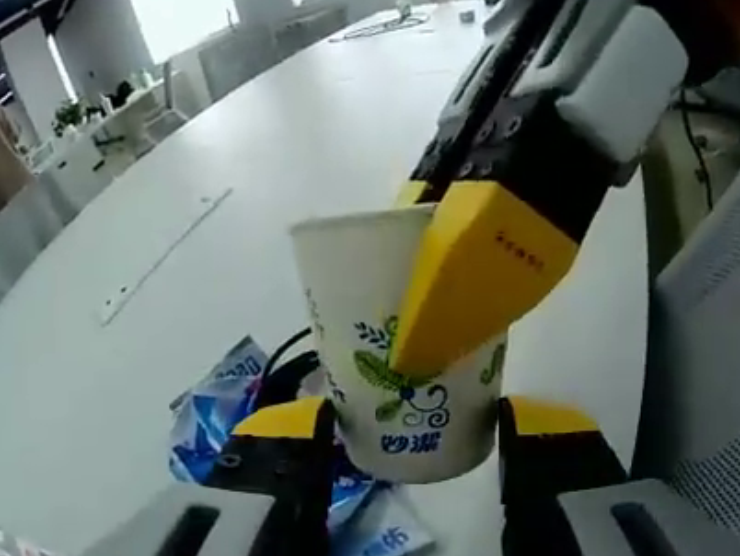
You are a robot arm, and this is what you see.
- The white table at [185, 234] or the white paper cup at [402, 409]: which one is farther away from the camera? Reply in plain English.
- Of the white table at [185, 234] and the white paper cup at [402, 409], the more distant from the viewpoint is the white table.
- I'd like to know which is nearer the camera: the spot at [277, 186] or the spot at [665, 229]. Reply in plain English.
- Between the spot at [665, 229] and the spot at [277, 186], the nearer to the camera turns out to be the spot at [277, 186].
- In terms of distance to the camera, which is greater: the spot at [185, 30] or the spot at [306, 264]? Reply in plain English.
- Between the spot at [306, 264] and the spot at [185, 30], the one that lies farther from the camera is the spot at [185, 30].
- Camera distance of the spot at [381, 133]? Reply in plain English.
- The depth of the spot at [381, 133] is 22.5 in.
